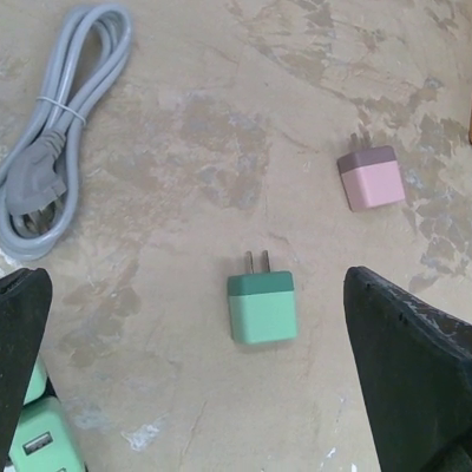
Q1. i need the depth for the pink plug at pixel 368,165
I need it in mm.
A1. About 392 mm.

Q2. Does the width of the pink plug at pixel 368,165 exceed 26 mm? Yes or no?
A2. Yes.

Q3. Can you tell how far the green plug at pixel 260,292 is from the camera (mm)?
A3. About 337 mm.

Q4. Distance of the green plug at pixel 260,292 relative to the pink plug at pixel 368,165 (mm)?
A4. About 135 mm.

